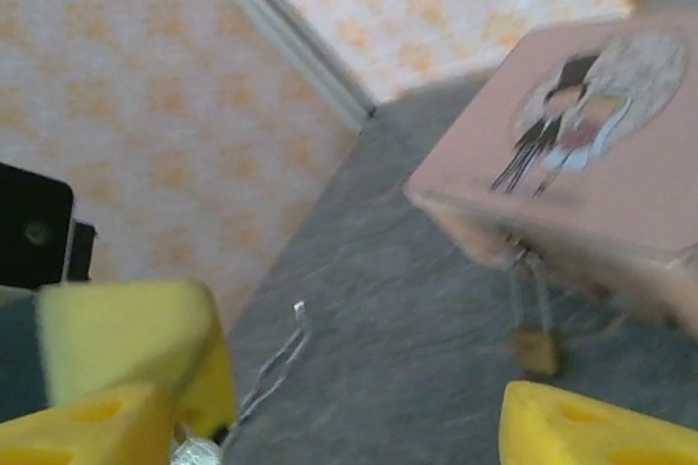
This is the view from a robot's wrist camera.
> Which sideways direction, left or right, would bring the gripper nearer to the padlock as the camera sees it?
right
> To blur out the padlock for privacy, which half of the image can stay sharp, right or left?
left
